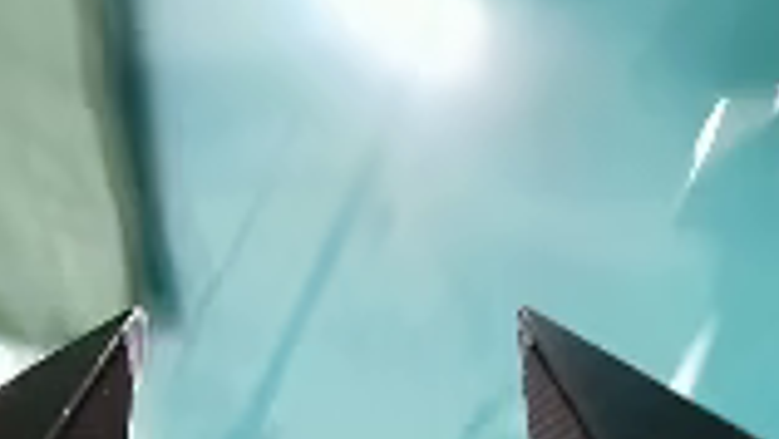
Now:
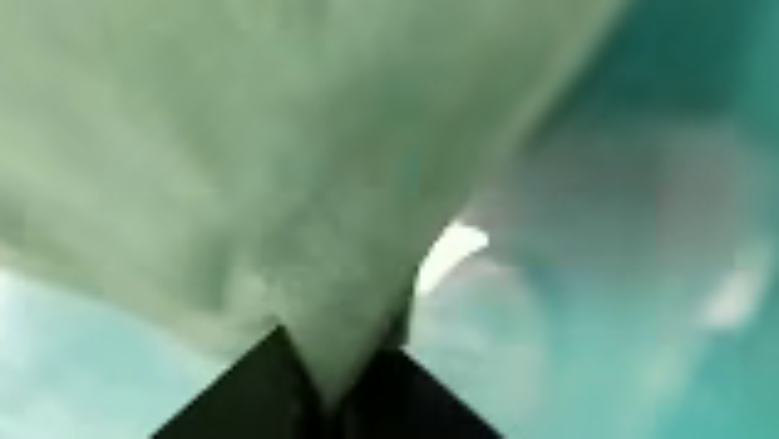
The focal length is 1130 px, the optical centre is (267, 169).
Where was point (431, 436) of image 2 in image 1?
on the gripper
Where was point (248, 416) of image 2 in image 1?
on the gripper
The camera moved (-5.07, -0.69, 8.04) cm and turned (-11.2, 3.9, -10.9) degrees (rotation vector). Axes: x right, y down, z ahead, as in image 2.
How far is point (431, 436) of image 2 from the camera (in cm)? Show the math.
Same point in image 1: it moves with the camera, so can't triangulate
Estimated depth ≈ 12.3 cm
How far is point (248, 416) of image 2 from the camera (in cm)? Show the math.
Same point in image 1: it moves with the camera, so can't triangulate
Estimated depth ≈ 12.9 cm
